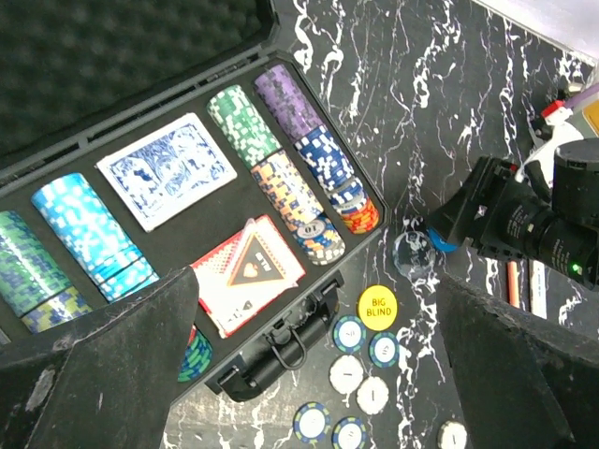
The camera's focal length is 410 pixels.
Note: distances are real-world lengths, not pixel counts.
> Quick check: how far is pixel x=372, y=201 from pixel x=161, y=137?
21.0 centimetres
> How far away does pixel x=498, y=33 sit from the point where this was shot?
60.2 centimetres
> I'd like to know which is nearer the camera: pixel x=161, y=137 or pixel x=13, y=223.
Pixel x=13, y=223
